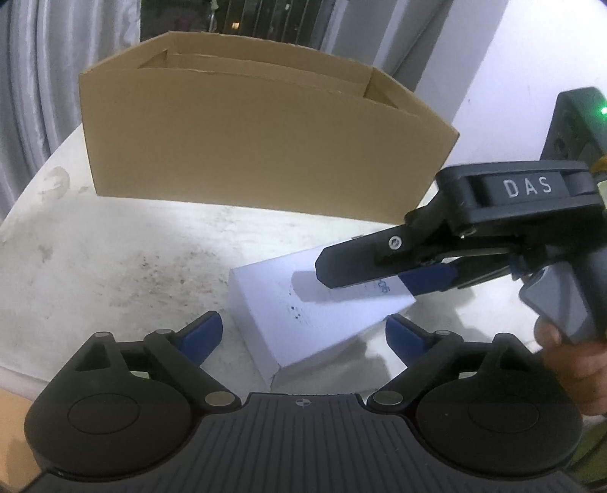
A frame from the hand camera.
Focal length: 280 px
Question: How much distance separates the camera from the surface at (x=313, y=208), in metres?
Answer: Looking through the camera, the surface at (x=313, y=208) is about 0.257 metres away.

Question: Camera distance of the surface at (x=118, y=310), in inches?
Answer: The surface at (x=118, y=310) has a depth from the camera of 5.7 inches.

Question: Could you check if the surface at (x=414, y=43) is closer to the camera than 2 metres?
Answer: Yes

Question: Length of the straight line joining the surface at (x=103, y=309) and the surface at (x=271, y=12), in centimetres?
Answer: The segment joining the surface at (x=103, y=309) and the surface at (x=271, y=12) has a length of 213.3 centimetres.

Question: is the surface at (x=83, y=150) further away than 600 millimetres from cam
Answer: No

